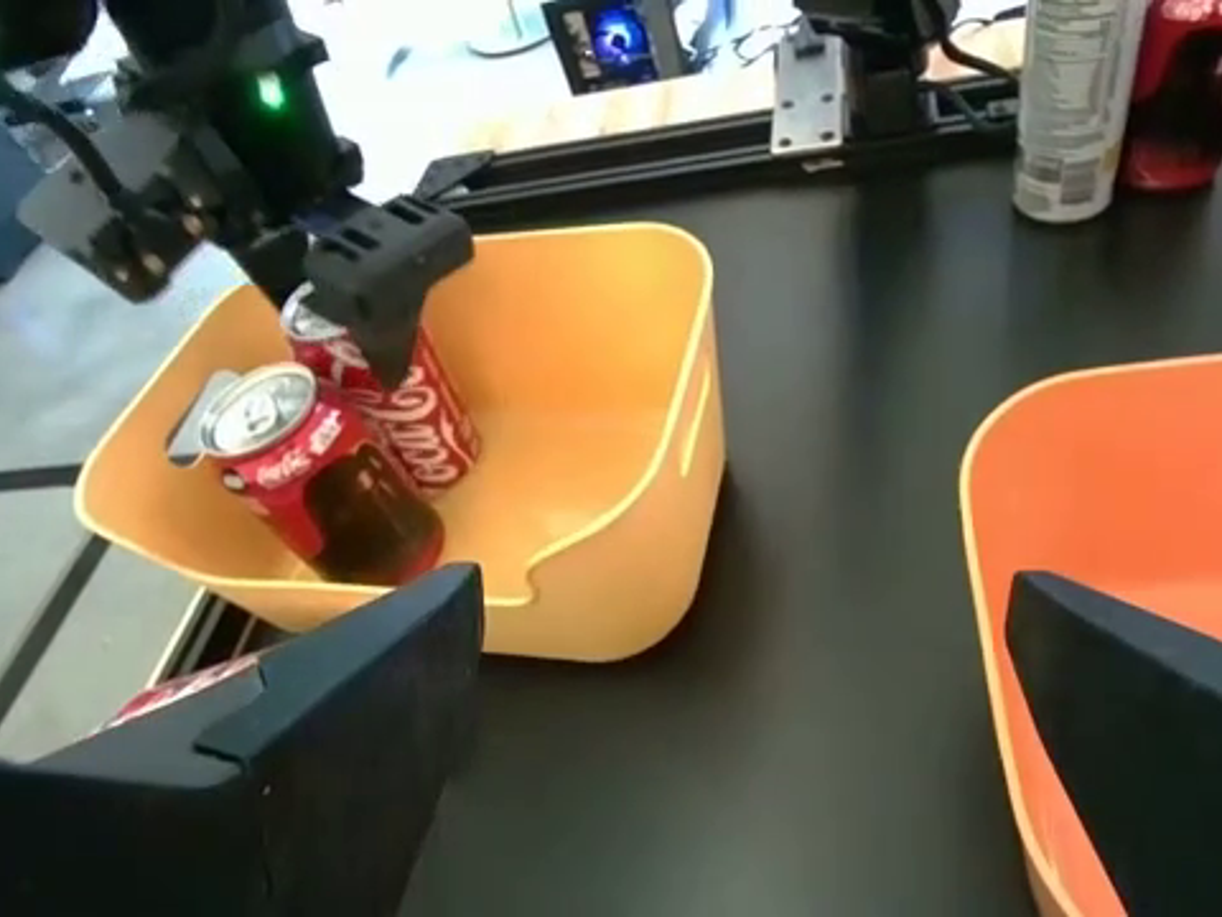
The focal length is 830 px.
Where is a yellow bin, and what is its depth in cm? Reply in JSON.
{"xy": [568, 322], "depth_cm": 43.9}
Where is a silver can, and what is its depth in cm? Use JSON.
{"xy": [1065, 59], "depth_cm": 43.0}
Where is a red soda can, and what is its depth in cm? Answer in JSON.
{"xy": [291, 444], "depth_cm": 34.8}
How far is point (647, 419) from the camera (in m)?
0.466
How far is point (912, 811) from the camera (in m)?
0.311
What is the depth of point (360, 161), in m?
0.339
